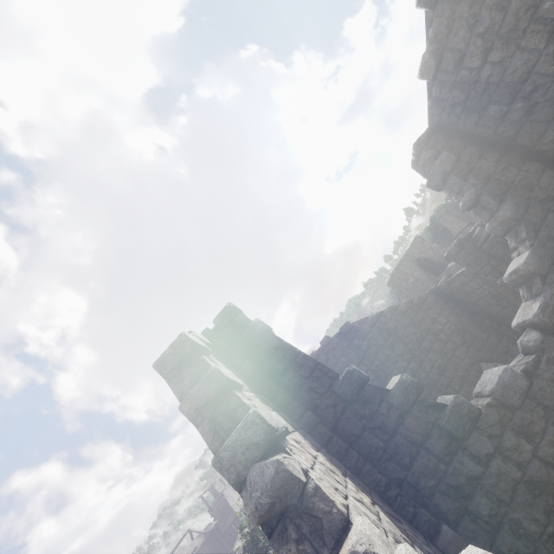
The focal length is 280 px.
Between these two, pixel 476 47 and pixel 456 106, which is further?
pixel 456 106

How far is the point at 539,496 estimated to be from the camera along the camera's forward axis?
4543mm

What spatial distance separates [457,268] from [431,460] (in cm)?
2625

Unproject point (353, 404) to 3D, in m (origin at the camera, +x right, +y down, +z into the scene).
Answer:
(1.57, 2.61, 5.66)

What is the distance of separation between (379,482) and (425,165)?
8.05 m

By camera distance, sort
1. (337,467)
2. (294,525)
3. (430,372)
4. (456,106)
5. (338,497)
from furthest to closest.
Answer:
(430,372), (456,106), (337,467), (338,497), (294,525)

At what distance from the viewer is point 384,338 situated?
14.8 metres

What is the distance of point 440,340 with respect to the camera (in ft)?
46.6

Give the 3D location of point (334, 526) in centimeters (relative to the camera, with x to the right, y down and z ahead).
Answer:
(52, 227, 251)

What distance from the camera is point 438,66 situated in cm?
691

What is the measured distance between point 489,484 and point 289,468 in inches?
171

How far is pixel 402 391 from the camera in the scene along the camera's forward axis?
5.55m

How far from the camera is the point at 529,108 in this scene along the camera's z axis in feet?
21.2

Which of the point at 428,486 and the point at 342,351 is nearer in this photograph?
the point at 428,486

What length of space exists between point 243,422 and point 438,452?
407cm

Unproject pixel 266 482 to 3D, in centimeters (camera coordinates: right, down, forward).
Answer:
(-10, 197, 265)

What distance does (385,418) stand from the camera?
5.45 m

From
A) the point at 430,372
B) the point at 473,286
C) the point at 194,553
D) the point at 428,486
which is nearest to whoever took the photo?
the point at 428,486

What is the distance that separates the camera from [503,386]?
5199mm

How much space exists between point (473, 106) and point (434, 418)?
7631 millimetres

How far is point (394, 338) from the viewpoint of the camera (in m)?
14.7

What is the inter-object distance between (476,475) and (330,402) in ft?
8.77

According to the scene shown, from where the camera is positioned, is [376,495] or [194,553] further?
[194,553]
